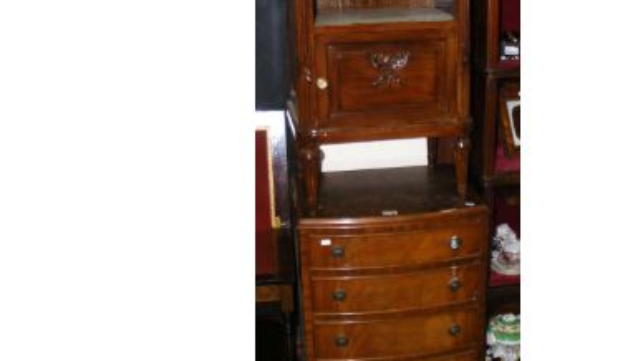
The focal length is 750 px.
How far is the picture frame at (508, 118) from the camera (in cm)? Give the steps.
Edge pixels: (508, 81), (508, 154)
True size ≈ 24.3 cm
Apparent size = 154 - 81 = 73 px
Distance from the camera = focal length × true size / apparent size = 750 × 24.3 / 73 = 249.7 cm
